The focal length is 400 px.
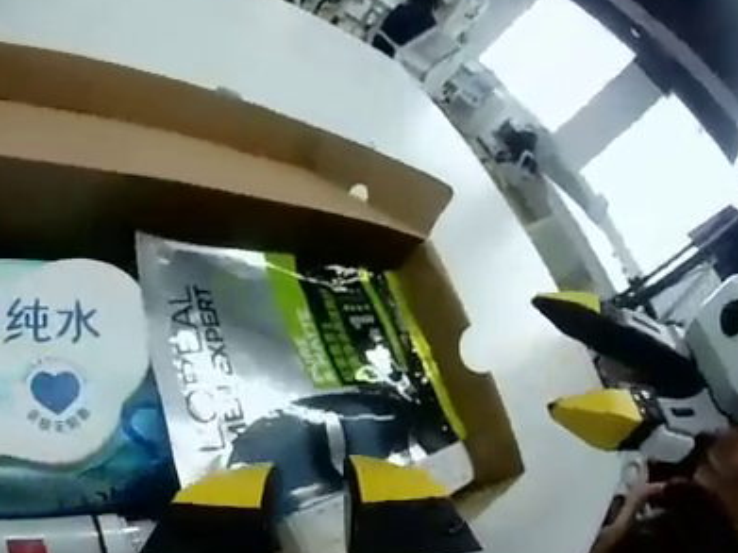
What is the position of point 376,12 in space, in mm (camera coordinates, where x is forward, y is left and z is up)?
(3274, -181, 2539)

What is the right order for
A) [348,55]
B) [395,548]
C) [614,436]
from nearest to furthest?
[395,548], [614,436], [348,55]

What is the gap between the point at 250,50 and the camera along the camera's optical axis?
0.47 meters

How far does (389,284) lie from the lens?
9.63 inches

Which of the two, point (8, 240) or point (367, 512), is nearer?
point (367, 512)

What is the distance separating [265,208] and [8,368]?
12.2 centimetres

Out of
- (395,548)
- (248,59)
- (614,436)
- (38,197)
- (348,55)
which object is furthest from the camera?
(348,55)

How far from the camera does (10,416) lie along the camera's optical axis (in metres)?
0.07

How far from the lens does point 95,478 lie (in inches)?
3.67

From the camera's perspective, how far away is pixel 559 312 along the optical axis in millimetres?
237

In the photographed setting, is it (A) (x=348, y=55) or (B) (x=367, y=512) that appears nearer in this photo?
(B) (x=367, y=512)

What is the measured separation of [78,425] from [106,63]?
232 millimetres

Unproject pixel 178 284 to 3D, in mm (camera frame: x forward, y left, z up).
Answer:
(140, 72, -3)

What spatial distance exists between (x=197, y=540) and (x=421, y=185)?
241 mm

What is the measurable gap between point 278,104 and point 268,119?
0.458 ft

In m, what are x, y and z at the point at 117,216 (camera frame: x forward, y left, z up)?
(0.131, 0.095, 0.024)

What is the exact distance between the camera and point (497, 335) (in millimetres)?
456

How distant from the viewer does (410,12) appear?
2.60 metres

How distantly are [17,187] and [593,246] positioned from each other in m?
2.33

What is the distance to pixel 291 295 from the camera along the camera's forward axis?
0.601 ft

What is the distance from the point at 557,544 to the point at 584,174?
16.320 feet

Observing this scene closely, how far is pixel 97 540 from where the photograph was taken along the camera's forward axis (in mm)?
94
